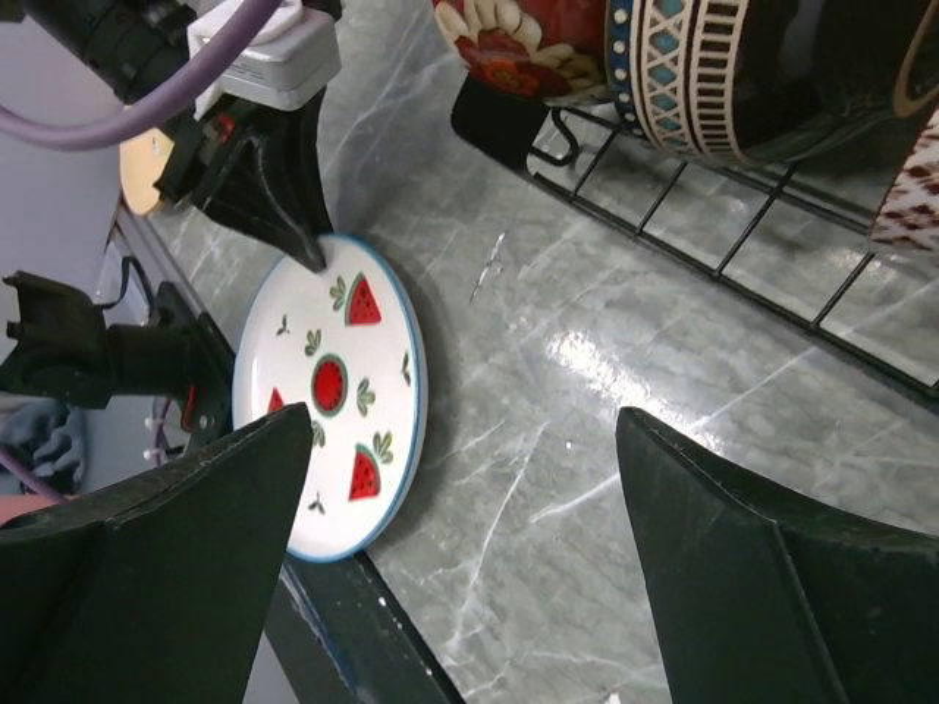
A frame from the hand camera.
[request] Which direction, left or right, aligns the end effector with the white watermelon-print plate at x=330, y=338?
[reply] Confirmed: left.
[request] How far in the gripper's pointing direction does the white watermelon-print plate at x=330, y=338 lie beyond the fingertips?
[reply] 0.167 m ahead.
